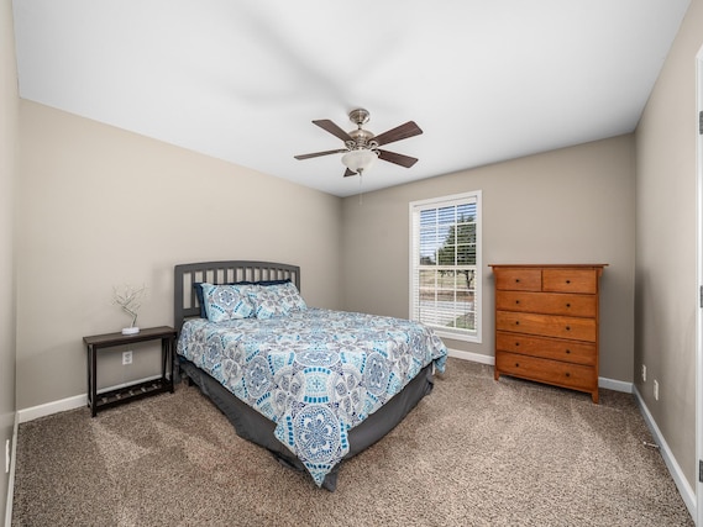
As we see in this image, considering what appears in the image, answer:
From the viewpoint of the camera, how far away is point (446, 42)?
1790 millimetres

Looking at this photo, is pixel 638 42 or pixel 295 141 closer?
pixel 638 42

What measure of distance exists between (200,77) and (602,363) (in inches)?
170

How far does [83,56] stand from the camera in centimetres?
197

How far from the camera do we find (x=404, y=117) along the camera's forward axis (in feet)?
8.71

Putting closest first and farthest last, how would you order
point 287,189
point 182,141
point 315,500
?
point 315,500 < point 182,141 < point 287,189

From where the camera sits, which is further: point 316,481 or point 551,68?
point 551,68

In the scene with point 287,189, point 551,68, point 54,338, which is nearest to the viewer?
point 551,68

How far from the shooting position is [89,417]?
2473 mm

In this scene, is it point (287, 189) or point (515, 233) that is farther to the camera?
point (287, 189)

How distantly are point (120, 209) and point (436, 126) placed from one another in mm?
3029

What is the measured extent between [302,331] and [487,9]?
2427mm

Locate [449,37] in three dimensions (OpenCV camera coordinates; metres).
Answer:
(0.56, -1.29, 1.75)

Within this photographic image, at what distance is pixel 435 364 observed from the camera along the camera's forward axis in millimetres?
3050

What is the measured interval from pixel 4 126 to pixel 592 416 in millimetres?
4126

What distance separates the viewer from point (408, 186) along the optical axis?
14.8ft

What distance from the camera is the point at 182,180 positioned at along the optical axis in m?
3.36

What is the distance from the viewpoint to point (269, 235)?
4.25 m

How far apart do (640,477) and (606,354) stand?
5.10ft

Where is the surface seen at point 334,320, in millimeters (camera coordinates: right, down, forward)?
(-173, 576, 3136)

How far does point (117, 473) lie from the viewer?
1850 millimetres

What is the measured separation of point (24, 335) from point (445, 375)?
3.72m

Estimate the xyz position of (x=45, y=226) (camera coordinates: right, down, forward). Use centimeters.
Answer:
(-245, -30, 253)
